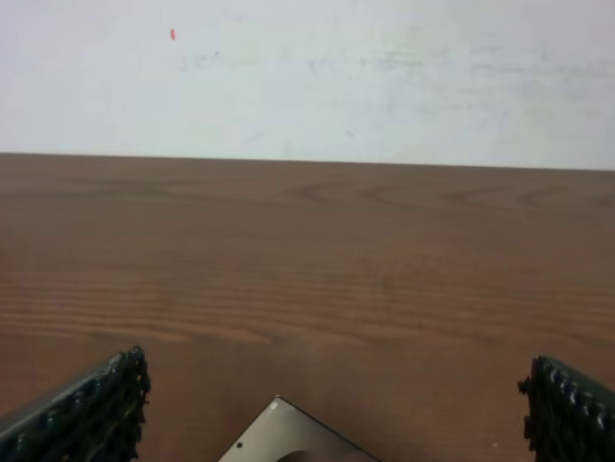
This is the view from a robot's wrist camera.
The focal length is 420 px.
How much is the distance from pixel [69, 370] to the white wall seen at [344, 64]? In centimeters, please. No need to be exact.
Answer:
~45 cm
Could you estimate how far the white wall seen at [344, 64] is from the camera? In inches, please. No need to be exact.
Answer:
Estimated at 21 in.
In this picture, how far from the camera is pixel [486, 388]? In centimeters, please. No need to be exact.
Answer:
About 28 cm from the camera.
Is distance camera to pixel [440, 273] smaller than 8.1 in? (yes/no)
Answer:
No.
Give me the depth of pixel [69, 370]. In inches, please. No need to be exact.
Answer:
I'd say 12 in.
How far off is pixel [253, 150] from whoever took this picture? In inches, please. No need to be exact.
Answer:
24 in.
